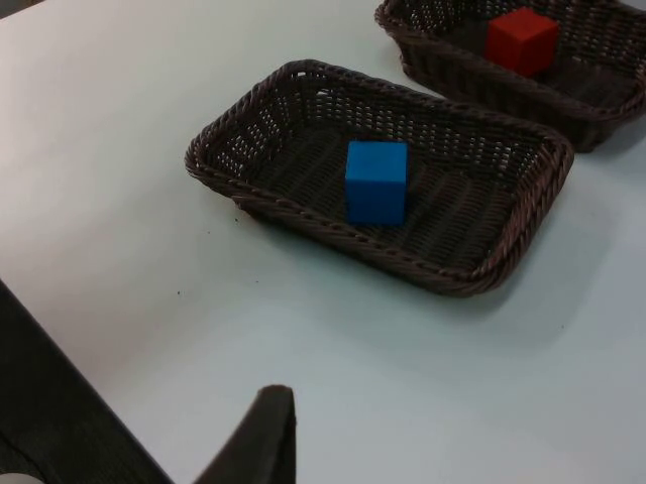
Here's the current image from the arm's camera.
Point to the blue cube, then give the depth in inches.
<377, 183>, 19.3 in
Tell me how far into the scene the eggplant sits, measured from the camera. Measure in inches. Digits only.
Eggplant not visible
